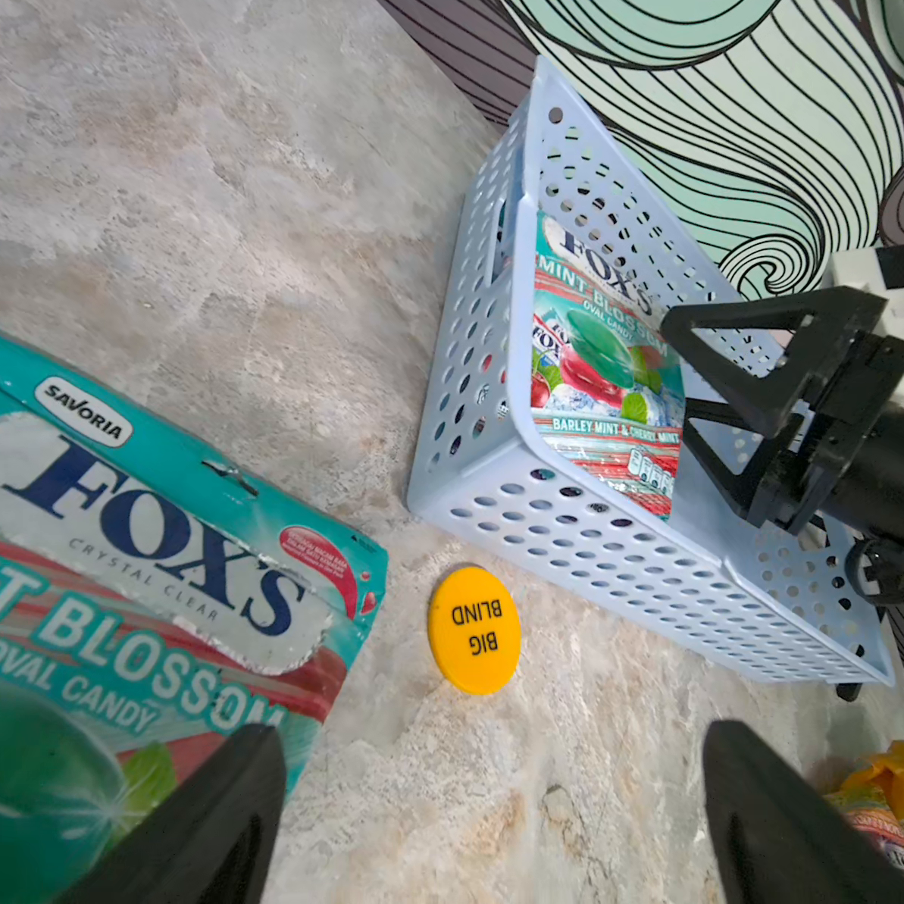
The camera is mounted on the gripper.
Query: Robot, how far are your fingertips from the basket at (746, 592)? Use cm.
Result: 18.7 cm
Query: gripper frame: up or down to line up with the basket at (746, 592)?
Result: down
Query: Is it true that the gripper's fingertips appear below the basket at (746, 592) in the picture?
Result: yes
